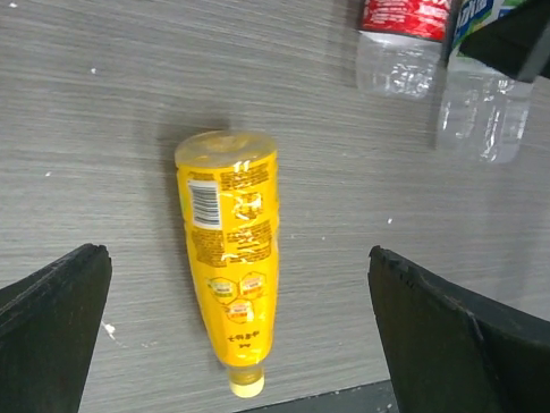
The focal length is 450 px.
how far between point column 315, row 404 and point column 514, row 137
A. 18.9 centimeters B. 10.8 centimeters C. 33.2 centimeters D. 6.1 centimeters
C. 33.2 centimeters
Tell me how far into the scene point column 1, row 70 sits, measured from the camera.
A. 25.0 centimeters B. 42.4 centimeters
A. 25.0 centimeters
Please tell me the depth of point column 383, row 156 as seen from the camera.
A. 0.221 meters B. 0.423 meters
B. 0.423 meters
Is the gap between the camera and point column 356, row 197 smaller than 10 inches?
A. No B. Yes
A. No
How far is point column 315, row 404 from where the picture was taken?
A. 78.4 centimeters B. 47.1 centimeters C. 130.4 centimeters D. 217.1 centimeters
B. 47.1 centimeters
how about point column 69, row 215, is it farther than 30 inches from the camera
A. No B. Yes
A. No
